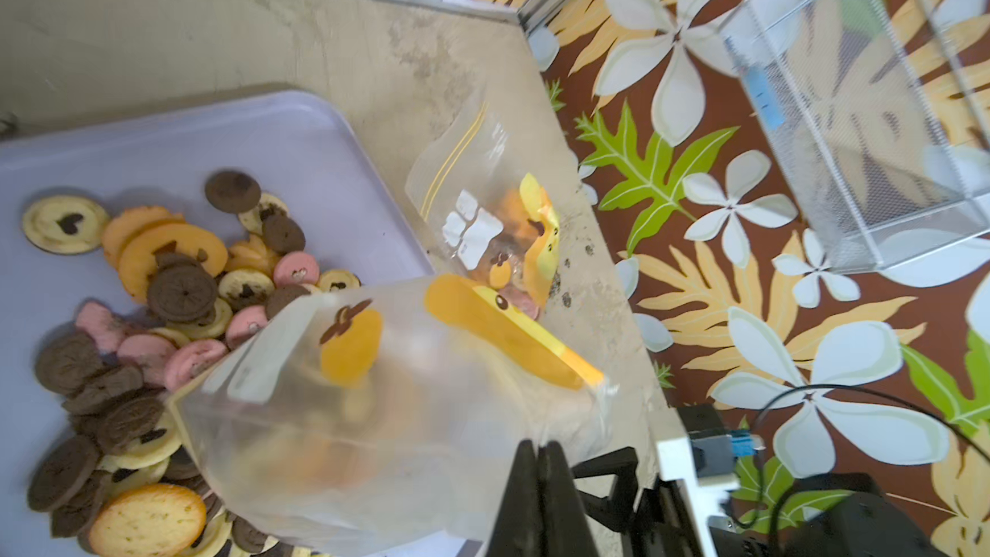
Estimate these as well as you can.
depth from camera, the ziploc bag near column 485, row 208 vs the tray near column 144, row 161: farther
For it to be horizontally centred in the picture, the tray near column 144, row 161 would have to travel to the right.
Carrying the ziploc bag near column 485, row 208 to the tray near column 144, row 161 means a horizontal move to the left in the frame.
